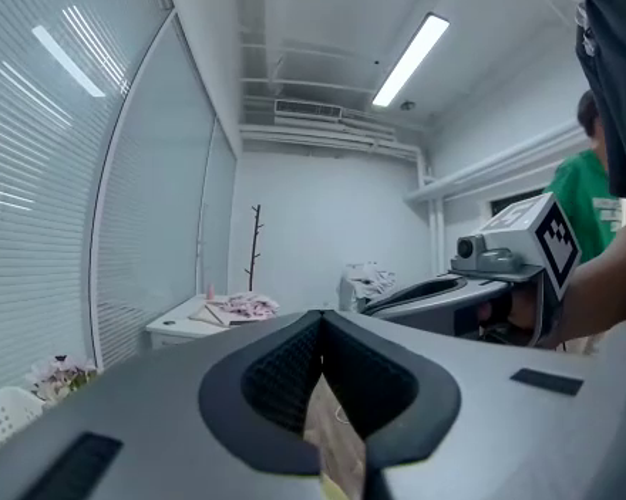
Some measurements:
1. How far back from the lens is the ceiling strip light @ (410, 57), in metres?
around 1.258 metres
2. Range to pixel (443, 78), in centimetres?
around 187.5 centimetres
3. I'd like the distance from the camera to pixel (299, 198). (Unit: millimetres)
around 3001 millimetres
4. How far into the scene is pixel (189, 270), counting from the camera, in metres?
around 1.561 metres
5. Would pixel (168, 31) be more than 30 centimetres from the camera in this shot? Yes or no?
yes
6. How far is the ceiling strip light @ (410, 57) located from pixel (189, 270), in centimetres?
around 253.1 centimetres
